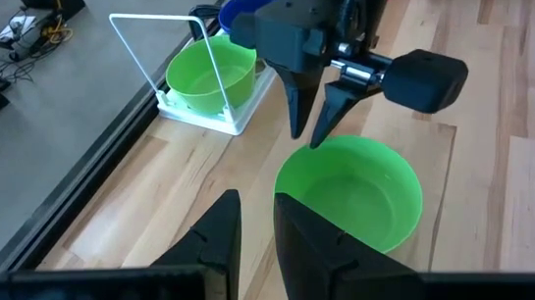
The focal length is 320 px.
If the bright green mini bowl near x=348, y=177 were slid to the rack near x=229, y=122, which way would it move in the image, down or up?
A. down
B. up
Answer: B.
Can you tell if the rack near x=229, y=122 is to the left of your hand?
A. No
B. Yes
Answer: B.
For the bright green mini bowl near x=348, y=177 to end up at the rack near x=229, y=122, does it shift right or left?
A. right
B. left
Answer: B.
